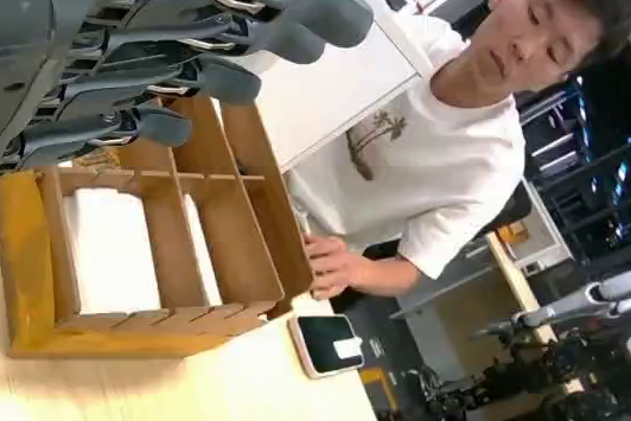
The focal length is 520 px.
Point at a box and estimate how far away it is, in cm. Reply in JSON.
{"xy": [247, 231], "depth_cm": 37.5}
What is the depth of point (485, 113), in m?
0.769
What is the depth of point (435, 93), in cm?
78.1
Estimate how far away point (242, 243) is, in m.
0.376
